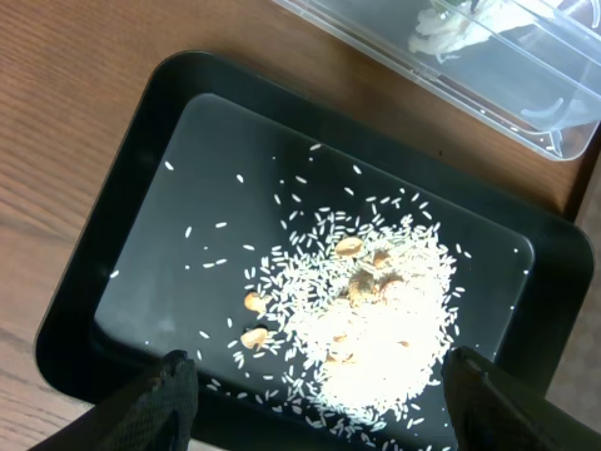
Q1. How much left-right adjustment before the fingers are lined up with the black tray at (222, 124)?
A1. 5.6 centimetres left

Q2. Vertically, in the gripper's view, how far is the black tray at (222, 124) from the jaws' center line?
A2. 2.0 centimetres up

Q3. What is the distance between the camera and the black tray at (222, 124)?
A3. 24.3 centimetres

